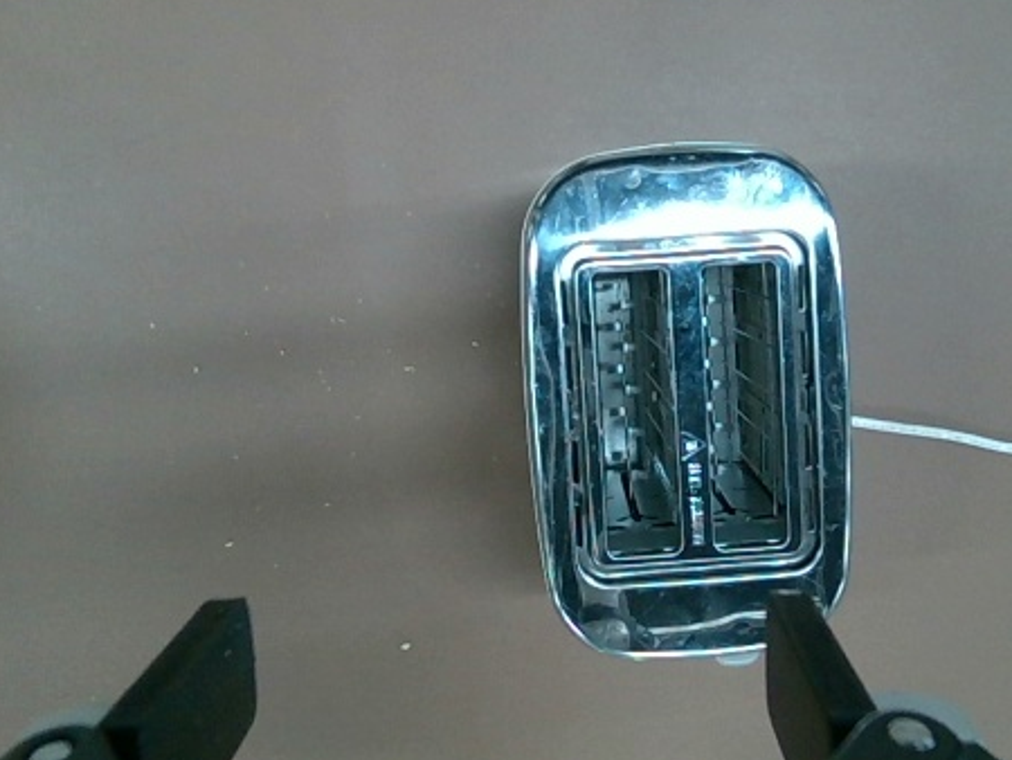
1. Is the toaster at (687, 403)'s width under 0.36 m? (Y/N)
Y.
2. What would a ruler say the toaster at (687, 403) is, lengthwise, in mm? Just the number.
246
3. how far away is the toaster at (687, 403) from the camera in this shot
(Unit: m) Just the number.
0.413
